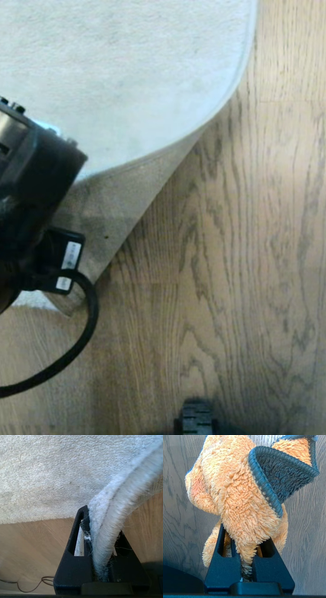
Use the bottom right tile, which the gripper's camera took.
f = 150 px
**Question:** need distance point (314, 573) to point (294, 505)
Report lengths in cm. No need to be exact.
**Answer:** 30 centimeters

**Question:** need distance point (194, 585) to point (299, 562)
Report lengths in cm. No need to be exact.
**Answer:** 39 centimeters

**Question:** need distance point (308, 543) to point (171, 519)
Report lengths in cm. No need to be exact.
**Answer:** 47 centimeters

